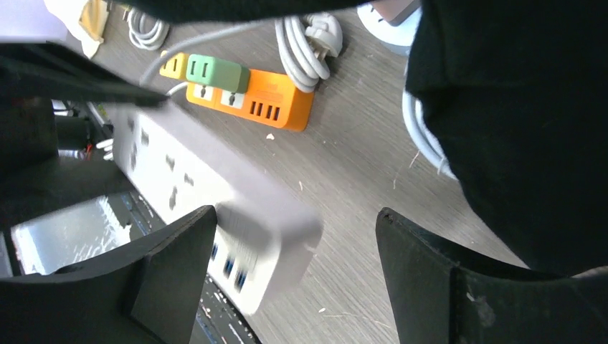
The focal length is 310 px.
### The yellow plug at column 173, row 68 is fixed in place; which horizontal direction should the orange power strip at column 273, row 104 be shifted to reach it?
left

### To get to the white power strip at column 182, row 168, which way along the depth axis does the yellow plug at column 173, row 68 move, closer to the camera or farther from it?
closer

### Looking at the picture, is the white power strip at column 182, row 168 to the right or to the left of the fingertips?
left

### Toward the white power strip at column 182, row 168: does the green plug at column 214, row 72 go closer to the camera or farther from the camera?
closer

### Would you say my fingertips are to the right of the green plug at column 214, row 72?
Yes.

